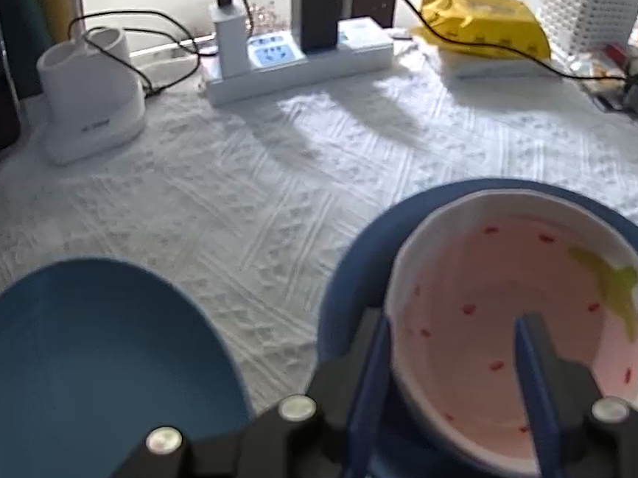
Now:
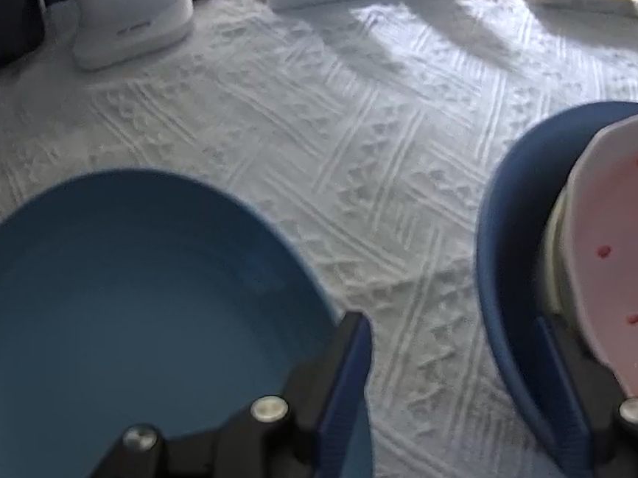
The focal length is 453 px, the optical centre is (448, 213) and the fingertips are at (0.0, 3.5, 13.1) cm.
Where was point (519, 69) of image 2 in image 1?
[426, 145]
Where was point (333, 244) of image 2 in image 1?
[254, 313]
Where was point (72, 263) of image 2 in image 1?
[54, 330]
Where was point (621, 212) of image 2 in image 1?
[478, 275]
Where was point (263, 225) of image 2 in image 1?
[190, 304]
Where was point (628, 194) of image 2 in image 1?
[481, 259]
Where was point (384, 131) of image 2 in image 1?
[300, 215]
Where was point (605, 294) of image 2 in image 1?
[468, 347]
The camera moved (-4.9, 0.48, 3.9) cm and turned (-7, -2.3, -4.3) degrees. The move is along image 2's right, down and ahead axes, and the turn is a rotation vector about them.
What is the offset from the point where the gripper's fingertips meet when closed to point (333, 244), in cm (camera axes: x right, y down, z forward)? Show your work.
In image 1: (254, 313)
Lens distortion: too large to triangulate
Depth by eye: about 20.3 cm
Right of the camera = (x - centre x) * depth / focal length = (333 - 448) * 20.3 / 453 = -5.2 cm
Down from the camera = (y - centre y) * depth / focal length = (244 - 213) * 20.3 / 453 = 1.4 cm
From the fingertips = (right, down, depth) - fingertips = (-5.2, 1.4, 20.3) - (0.0, 3.5, 13.1) = (-5.2, -2.1, 7.2) cm
Would the fingertips close on that exact spot? no
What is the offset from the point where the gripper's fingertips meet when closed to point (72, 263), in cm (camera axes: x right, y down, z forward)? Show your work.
In image 1: (54, 330)
Lens distortion: too large to triangulate
Depth by eye: about 14.3 cm
Right of the camera: about -16.1 cm
Down from the camera: about 2.1 cm
From the fingertips = (right, down, depth) - fingertips = (-16.1, 2.1, 14.3) - (0.0, 3.5, 13.1) = (-16.1, -1.4, 1.2) cm
Would the fingertips close on that exact spot? no
